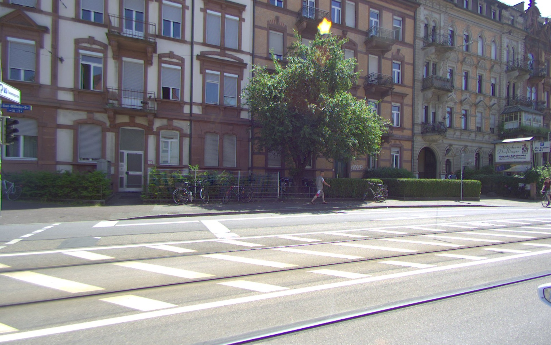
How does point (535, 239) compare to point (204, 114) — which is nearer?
point (535, 239)

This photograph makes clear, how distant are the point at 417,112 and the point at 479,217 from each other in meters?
17.2

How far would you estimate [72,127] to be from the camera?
590 inches

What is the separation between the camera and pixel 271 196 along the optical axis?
47.7 ft

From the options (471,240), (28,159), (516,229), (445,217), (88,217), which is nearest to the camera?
(471,240)

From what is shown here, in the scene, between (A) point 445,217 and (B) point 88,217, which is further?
(A) point 445,217

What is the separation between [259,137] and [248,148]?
3442mm

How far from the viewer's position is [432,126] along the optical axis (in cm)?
2621

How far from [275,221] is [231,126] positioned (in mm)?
10767

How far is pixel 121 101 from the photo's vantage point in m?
16.1

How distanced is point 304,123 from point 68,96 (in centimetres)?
1253

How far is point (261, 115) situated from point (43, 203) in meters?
10.0

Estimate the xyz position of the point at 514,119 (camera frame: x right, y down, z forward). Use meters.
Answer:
(23.88, -5.34, 28.45)

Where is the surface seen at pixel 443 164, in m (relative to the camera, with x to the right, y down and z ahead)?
(15.98, -0.91, 27.22)

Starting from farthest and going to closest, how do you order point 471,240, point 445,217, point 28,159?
point 28,159 > point 445,217 > point 471,240

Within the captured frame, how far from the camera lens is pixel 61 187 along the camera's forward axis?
12.4 m

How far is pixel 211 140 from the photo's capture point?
59.0 feet

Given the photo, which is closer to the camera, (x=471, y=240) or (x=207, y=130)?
(x=471, y=240)

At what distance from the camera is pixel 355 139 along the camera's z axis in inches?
594

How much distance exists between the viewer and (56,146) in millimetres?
14728

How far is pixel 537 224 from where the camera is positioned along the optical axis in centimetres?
913

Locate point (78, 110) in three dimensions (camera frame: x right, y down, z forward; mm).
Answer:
(-10611, -3289, 15061)

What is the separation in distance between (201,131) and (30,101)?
8.39 meters
